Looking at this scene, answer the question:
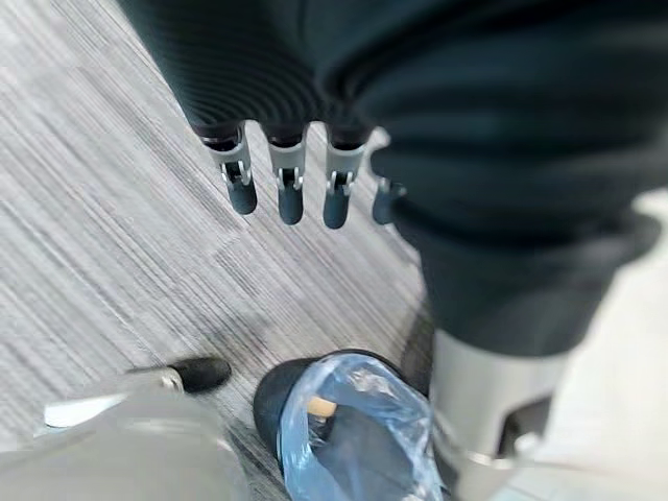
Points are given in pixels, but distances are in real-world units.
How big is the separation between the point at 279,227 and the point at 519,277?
66.9 cm

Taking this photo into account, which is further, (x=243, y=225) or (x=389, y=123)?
(x=243, y=225)

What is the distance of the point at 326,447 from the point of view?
0.58 meters

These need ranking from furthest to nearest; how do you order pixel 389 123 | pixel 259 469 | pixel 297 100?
pixel 259 469, pixel 297 100, pixel 389 123

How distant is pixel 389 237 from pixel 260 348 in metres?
0.40

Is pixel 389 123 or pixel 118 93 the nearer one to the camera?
pixel 389 123

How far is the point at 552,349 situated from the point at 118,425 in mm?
290

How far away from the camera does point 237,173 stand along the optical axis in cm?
16.0

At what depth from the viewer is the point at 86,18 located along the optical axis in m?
0.63

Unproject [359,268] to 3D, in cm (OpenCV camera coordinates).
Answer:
(4.5, -0.1, 75.9)

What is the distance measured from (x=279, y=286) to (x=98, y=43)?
58.3 centimetres

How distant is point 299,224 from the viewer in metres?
0.72

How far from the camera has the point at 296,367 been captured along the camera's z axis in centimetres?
64.3

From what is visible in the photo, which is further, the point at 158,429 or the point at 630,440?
the point at 630,440

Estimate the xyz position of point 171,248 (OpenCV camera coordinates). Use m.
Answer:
(-0.316, -0.038, 0.614)

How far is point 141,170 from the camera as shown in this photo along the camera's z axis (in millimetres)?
617

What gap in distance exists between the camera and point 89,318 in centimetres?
55.2

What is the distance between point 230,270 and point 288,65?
2.023 ft

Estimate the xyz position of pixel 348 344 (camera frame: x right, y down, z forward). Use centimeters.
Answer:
(1.7, 16.6, 71.6)

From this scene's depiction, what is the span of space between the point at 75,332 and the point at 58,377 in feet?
0.24

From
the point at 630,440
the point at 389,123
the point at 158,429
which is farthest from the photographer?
the point at 630,440

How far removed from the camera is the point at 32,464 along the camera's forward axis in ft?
0.58

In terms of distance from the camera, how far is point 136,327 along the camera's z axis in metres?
0.57
